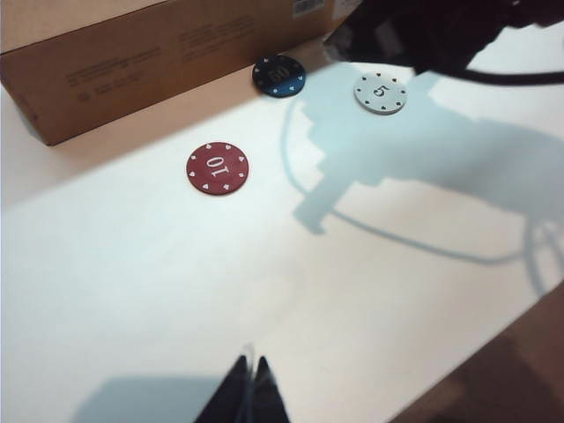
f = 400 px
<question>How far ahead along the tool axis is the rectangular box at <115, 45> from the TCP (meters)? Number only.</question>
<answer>0.175</answer>
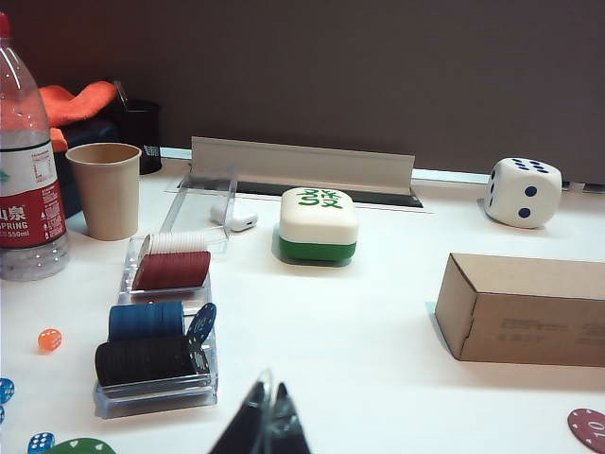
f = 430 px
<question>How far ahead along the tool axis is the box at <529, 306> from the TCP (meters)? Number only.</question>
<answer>0.203</answer>
